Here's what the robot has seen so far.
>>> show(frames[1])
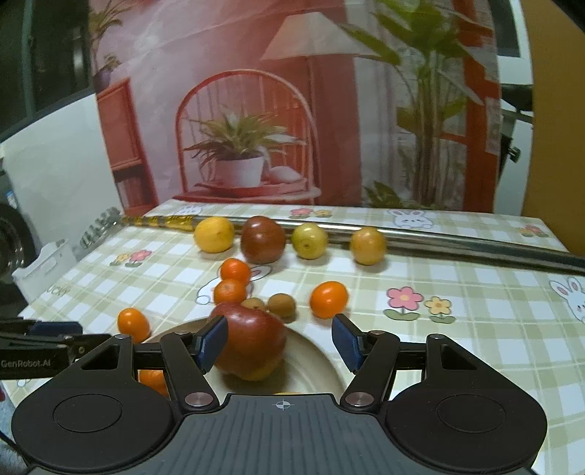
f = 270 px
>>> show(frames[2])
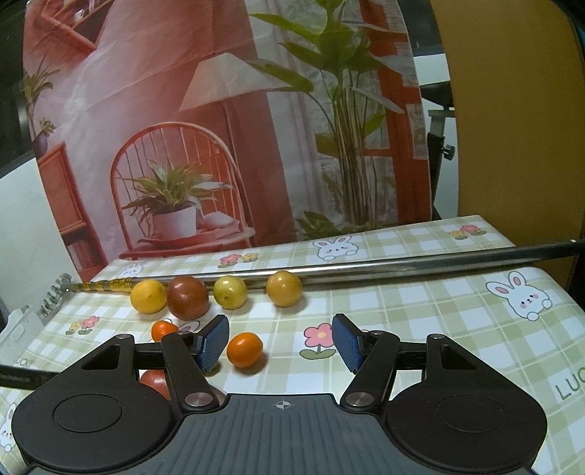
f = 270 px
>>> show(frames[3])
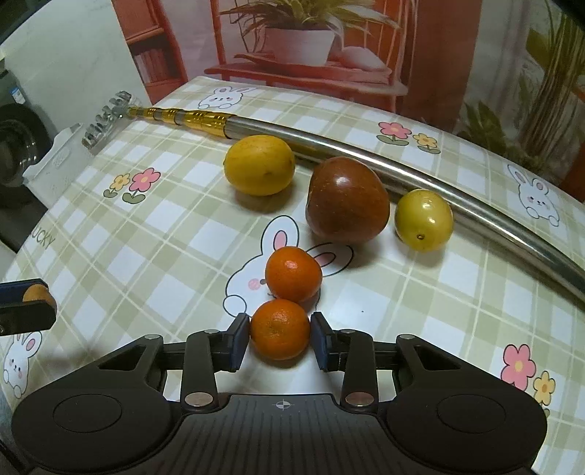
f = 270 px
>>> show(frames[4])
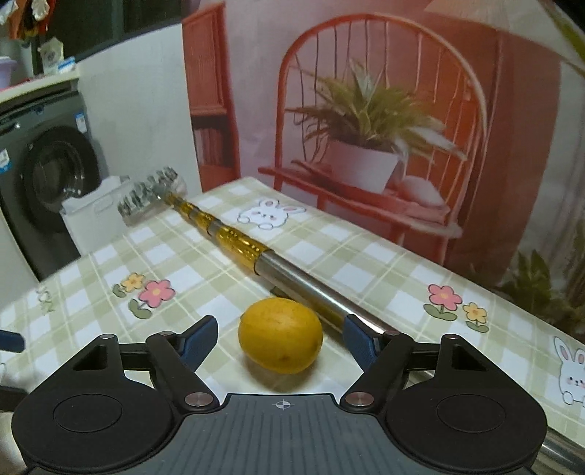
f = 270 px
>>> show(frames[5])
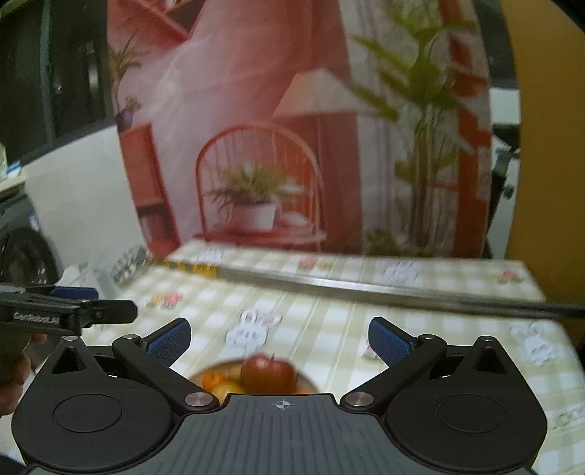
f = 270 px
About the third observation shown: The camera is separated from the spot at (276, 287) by 17.3 centimetres.
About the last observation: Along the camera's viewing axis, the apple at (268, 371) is 28.5 centimetres out.
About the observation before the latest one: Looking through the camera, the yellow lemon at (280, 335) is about 17.0 centimetres away.
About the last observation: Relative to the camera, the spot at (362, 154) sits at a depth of 67.6 centimetres.
